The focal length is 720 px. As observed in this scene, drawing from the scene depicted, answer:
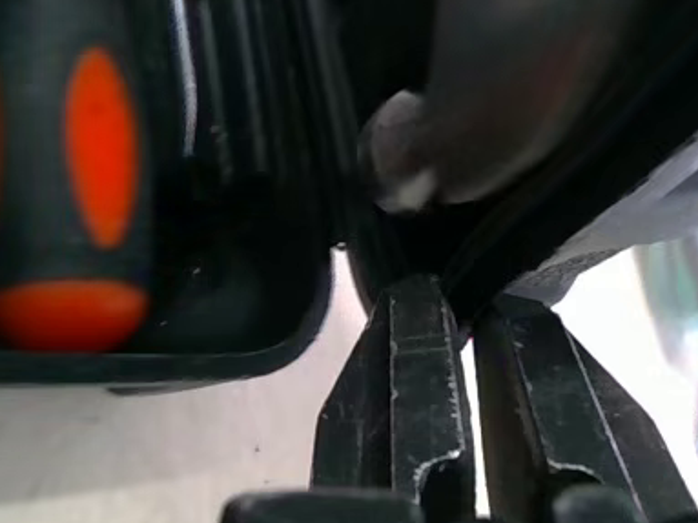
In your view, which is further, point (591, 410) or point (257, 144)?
point (257, 144)

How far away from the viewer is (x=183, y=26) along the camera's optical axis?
16.2 centimetres

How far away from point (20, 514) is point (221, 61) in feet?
0.321

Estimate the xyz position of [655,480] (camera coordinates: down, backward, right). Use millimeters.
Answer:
(20, -63, 28)

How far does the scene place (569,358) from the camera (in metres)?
0.079

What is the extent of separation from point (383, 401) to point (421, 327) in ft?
0.044

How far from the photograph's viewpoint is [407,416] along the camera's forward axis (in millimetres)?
67

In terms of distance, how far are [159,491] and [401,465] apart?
10.9 cm

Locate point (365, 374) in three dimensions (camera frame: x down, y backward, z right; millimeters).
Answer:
(13, -79, 2)

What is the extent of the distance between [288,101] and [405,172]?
0.054 m

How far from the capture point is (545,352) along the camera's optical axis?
80mm

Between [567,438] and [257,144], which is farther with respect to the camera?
[257,144]

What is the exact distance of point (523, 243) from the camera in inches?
3.48

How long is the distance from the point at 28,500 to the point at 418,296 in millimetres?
89

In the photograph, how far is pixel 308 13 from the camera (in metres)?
0.156

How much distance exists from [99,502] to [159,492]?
0.55 inches

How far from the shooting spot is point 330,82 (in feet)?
0.492

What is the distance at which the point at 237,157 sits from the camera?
0.153m

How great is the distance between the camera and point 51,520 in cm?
13.6

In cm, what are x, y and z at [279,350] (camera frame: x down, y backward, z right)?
(1.7, -13.8, -1.3)
